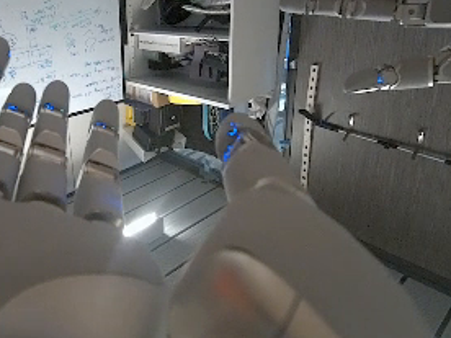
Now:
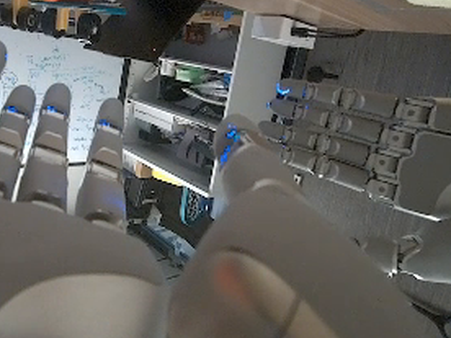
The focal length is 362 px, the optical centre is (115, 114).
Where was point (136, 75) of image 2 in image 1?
[133, 6]
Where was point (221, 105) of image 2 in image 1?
[226, 13]
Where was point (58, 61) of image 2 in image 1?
[51, 11]
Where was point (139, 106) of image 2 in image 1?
[143, 37]
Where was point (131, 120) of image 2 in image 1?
[138, 52]
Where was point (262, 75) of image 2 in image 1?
out of view
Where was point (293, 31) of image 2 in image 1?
out of view
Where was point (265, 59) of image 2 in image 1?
out of view
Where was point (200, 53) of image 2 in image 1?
out of view
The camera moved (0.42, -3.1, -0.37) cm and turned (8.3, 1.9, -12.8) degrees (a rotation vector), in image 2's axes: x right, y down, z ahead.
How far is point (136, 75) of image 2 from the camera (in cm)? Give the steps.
In image 1: (133, 6)
Lens distortion: small, but non-square pixels can throw off triangulation
Depth ≈ 226.7 cm
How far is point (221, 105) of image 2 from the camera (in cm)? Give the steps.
In image 1: (226, 13)
Lens distortion: small, but non-square pixels can throw off triangulation
Depth ≈ 183.9 cm
